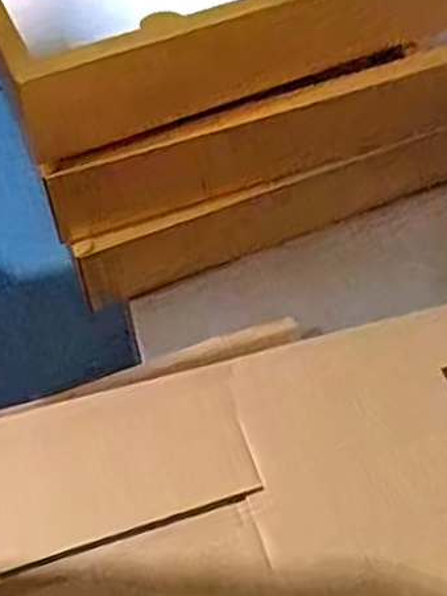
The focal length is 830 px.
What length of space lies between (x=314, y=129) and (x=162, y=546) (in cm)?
32.3

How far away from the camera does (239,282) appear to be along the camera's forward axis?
718 millimetres

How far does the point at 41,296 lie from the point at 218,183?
0.561ft

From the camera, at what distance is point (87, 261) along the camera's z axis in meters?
0.65

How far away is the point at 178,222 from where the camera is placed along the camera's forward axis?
65.1cm

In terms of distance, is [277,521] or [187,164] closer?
[277,521]

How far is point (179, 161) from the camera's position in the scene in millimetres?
606

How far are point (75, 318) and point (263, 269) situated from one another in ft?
0.54

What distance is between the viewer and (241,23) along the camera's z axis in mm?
537

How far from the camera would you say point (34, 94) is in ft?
1.67

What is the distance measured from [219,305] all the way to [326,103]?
20.1 cm

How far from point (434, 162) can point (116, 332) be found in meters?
0.31

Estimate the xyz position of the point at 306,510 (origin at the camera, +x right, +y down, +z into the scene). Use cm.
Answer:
(4.7, 12.0, 49.2)

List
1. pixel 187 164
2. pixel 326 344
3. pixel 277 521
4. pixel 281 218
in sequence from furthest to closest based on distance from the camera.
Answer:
pixel 281 218 → pixel 187 164 → pixel 326 344 → pixel 277 521

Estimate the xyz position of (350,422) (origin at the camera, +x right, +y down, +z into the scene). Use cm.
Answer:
(7.7, 7.5, 52.4)

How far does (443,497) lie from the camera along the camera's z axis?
0.50m

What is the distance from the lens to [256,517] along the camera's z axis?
1.613ft

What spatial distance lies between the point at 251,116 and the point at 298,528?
0.29 meters

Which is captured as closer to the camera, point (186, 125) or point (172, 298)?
point (186, 125)

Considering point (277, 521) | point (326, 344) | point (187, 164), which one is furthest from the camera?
point (187, 164)

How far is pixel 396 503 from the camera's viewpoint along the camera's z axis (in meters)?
0.49

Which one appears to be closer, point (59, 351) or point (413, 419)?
point (413, 419)

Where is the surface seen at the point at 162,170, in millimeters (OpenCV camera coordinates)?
(-45, -94, 608)
